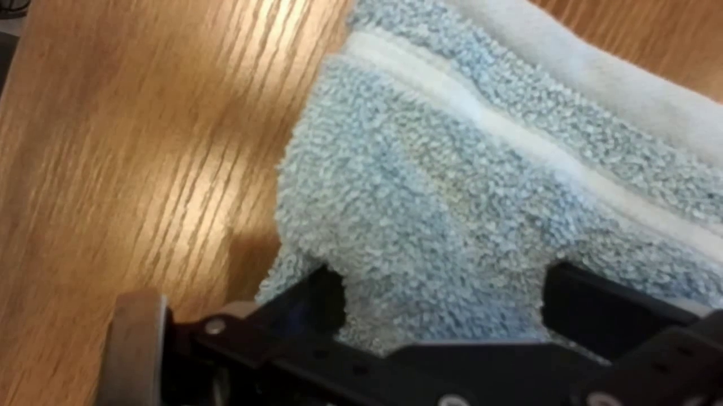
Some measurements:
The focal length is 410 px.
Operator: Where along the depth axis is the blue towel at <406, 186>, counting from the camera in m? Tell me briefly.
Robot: Estimated at 0.130 m.
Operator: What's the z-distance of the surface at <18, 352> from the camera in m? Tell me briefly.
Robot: Depth: 0.148 m.
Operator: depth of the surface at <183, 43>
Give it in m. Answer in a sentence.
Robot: The camera is 0.133 m from the surface at <183, 43>.
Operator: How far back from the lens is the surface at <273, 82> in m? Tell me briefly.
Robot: About 0.135 m from the camera.
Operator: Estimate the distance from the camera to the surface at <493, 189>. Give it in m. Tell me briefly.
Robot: 0.127 m, roughly.
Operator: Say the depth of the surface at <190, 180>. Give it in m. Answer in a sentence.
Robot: Its depth is about 0.140 m.
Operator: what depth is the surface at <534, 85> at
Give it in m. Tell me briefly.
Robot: About 0.128 m from the camera.
